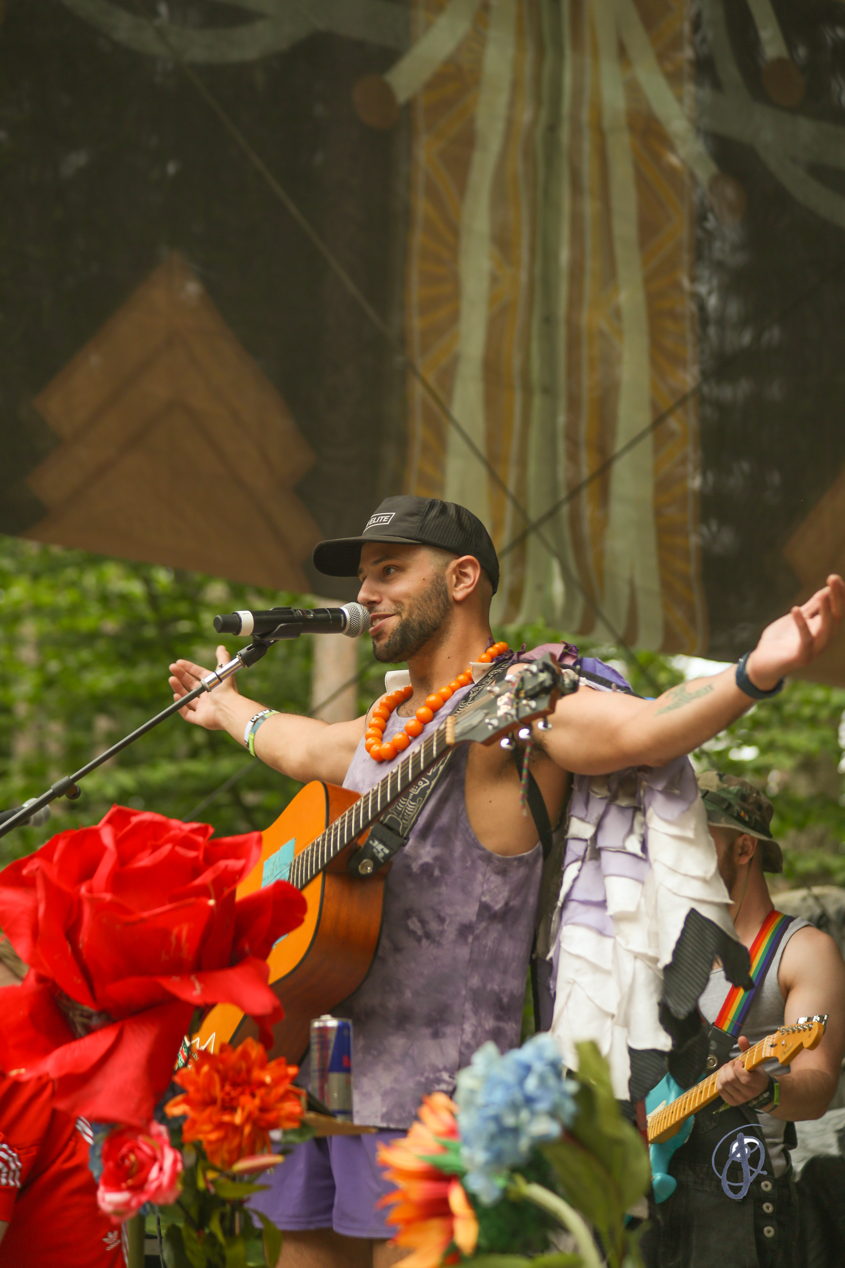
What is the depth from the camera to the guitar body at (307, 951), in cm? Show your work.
Edges: (355, 791), (275, 1052)
Actual size across the line of sight: about 36.3 cm
Size in the image = sqrt((355 - 275)^2 + (1052 - 791)^2) = 273 px
Focal length: about 4470 px
Distance = focal length * actual size / size in the image = 4470 * 36.3 / 273 = 594.4 cm
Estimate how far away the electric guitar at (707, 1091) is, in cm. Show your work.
Edges: (827, 1016), (655, 1192)
Actual size across the line of sight: about 35.1 cm
Size in the image = sqrt((827 - 655)^2 + (1192 - 1016)^2) = 246 px
Distance = focal length * actual size / size in the image = 4470 * 35.1 / 246 = 637.8 cm
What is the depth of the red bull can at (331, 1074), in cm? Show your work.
Edges: (331, 1015), (331, 1115)
Actual size across the line of sight: about 13.2 cm
Size in the image = 1115 - 1015 = 100 px
Distance = focal length * actual size / size in the image = 4470 * 13.2 / 100 = 590.0 cm
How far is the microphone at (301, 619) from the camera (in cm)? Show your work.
Edges: (213, 624), (369, 618)
Actual size across the line of sight: about 21.4 cm
Size in the image = sqrt((369 - 213)^2 + (624 - 618)^2) = 156 px
Distance = focal length * actual size / size in the image = 4470 * 21.4 / 156 = 613.2 cm
